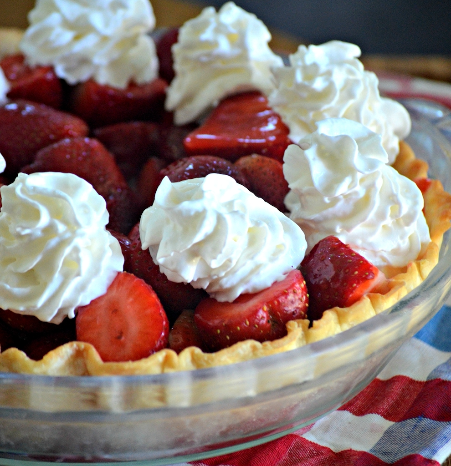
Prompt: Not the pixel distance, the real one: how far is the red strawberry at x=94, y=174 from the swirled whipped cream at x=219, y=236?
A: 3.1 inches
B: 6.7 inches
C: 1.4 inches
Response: A: 3.1 inches

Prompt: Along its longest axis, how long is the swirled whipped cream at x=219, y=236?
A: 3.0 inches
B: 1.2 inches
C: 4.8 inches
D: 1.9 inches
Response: D: 1.9 inches

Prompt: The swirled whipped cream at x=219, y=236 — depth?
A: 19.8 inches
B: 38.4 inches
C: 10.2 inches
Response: C: 10.2 inches

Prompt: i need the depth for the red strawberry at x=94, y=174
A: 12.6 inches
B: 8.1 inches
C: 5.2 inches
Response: A: 12.6 inches

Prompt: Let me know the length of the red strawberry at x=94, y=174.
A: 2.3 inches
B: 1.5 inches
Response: B: 1.5 inches

